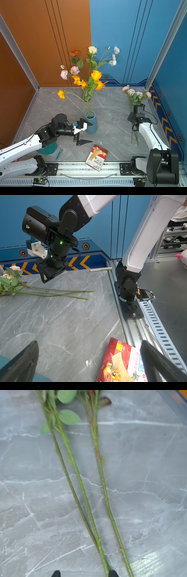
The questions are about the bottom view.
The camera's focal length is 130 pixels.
The span of the leaves near <69, 417> along its longest direction is 32 mm.
The image puts the leaves near <69, 417> at a depth of 206 mm.
